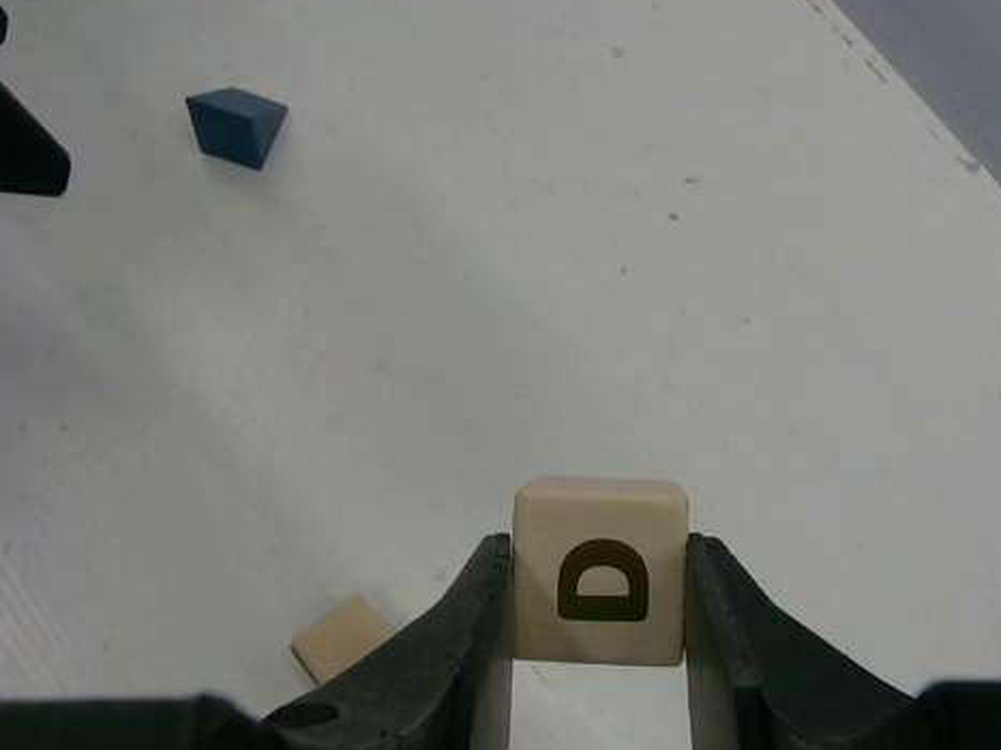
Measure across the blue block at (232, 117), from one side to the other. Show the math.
Real size ≈ 3.2 cm
Edges: (221, 156), (241, 91)
Size in the image = sqrt((241 - 221)^2 + (156 - 91)^2) = 68 px
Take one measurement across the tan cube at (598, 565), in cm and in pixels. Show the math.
Real size ≈ 3.0 cm
Edges: (595, 661), (602, 481)
Size in the image = sqrt((602 - 595)^2 + (661 - 481)^2) = 180 px
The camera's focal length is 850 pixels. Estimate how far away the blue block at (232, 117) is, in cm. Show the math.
Distance from the camera = focal length * real size / size in the image = 850 * 3.2 / 68 = 40.0 cm
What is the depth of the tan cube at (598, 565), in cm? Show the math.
Distance from the camera = focal length * real size / size in the image = 850 * 3.0 / 180 = 14.2 cm
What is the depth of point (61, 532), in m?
0.336
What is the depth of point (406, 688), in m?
0.080
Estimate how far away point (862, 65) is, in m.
0.524
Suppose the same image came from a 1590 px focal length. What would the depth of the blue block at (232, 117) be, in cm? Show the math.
Distance from the camera = focal length * real size / size in the image = 1590 * 3.2 / 68 = 74.8 cm
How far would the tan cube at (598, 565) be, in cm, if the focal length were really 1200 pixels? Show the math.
Distance from the camera = focal length * real size / size in the image = 1200 * 3.0 / 180 = 20.0 cm
